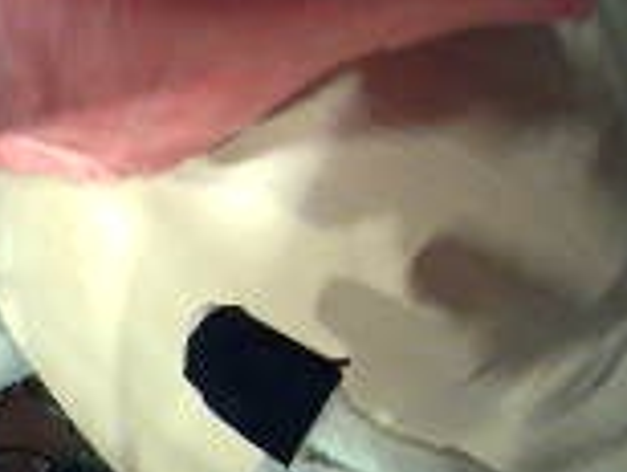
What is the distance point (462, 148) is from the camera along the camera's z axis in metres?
0.093

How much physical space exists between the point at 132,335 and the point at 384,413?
0.150 meters

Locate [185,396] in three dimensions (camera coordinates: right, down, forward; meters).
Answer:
(-0.070, 0.097, 0.158)

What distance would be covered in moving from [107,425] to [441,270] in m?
0.301

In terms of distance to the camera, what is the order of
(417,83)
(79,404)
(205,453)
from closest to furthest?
(417,83) → (205,453) → (79,404)

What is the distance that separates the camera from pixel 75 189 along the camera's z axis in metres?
0.154

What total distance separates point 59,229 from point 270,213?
0.174m

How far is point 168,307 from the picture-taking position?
0.146 meters

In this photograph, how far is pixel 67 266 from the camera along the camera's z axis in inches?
6.94

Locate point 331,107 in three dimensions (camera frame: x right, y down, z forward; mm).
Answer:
(8, -42, 101)

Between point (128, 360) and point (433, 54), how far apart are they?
8.99 inches

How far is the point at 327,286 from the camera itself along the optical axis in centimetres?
11.6

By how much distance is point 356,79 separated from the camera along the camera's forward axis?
9.7 centimetres

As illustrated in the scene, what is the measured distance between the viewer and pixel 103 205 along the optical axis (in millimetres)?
147

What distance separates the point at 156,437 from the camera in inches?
7.19

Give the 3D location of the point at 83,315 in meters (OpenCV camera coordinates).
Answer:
(-0.169, 0.062, 0.183)

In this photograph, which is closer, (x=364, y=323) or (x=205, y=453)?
(x=364, y=323)

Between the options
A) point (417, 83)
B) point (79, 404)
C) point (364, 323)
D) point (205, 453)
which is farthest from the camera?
point (79, 404)

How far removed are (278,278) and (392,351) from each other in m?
0.051

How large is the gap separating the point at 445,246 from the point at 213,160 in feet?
0.296

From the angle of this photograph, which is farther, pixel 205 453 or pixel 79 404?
pixel 79 404

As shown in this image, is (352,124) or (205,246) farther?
(205,246)

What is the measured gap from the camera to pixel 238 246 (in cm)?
12.4
